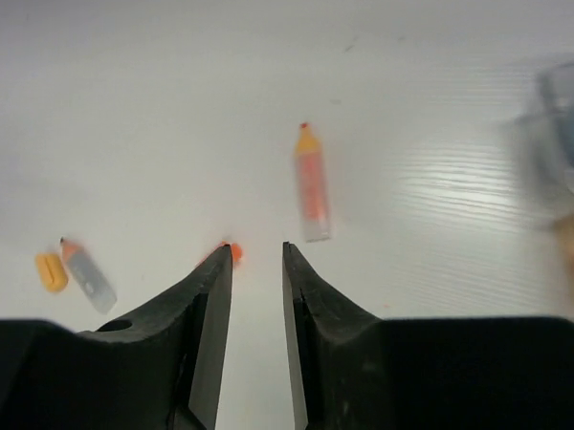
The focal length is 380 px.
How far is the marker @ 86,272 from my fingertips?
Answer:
The distance separating the marker @ 86,272 from the fingertips is 324 mm.
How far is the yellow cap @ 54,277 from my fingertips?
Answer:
The distance separating the yellow cap @ 54,277 from the fingertips is 349 mm.
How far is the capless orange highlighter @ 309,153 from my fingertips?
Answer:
The distance separating the capless orange highlighter @ 309,153 from the fingertips is 191 mm.
